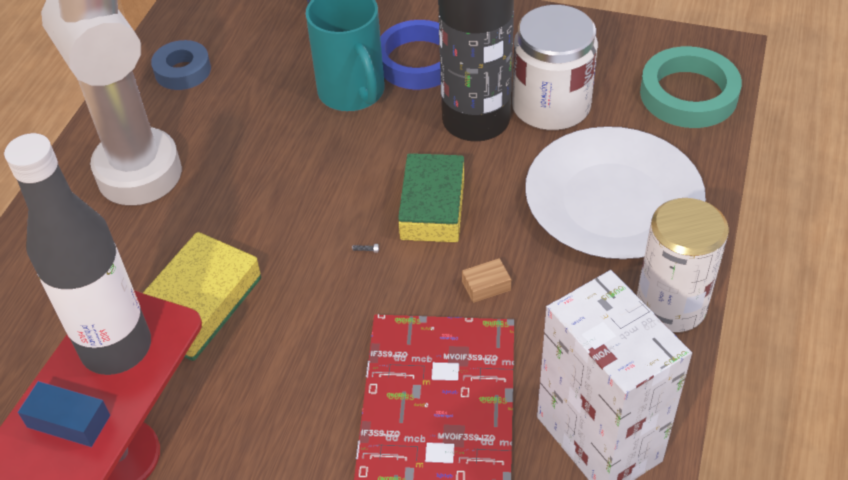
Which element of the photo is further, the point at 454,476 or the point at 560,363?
the point at 454,476

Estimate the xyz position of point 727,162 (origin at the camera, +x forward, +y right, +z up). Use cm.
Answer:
(115.2, 32.2, 8.2)

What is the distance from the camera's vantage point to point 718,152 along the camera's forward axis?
1.162 m

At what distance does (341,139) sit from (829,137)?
1341 millimetres

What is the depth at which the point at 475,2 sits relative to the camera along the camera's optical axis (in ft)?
3.421

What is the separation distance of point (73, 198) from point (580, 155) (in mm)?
567

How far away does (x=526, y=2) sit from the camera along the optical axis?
4.385ft

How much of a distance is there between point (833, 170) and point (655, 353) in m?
1.479

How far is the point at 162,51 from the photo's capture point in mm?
1273

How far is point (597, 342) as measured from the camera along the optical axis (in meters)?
0.811

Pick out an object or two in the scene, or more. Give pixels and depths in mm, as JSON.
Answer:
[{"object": "mug", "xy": [346, 52], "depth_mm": 1159}, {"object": "bottle", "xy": [78, 263], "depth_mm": 782}]

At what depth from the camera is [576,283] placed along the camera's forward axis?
1.057 meters

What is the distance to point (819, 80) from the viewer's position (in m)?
2.289

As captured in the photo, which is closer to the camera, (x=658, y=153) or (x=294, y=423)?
(x=294, y=423)

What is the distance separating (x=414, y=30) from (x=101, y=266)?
59.8 centimetres

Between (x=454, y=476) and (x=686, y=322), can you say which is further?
(x=686, y=322)

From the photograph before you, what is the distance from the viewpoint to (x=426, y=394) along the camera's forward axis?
97.1 centimetres

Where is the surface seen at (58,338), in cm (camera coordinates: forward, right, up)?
(103.7, -34.9, -9.4)
